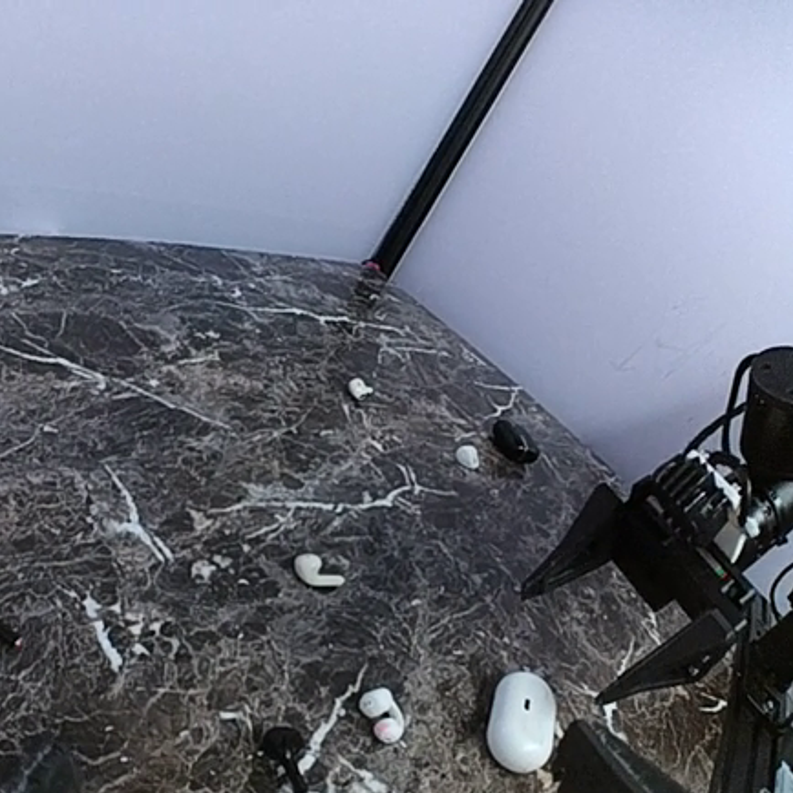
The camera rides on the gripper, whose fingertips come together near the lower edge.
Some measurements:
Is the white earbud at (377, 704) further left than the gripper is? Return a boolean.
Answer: false
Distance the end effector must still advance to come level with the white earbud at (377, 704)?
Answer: 5.7 in
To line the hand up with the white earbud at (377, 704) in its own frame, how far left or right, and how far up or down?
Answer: 1.2 in to the right and 5.6 in down
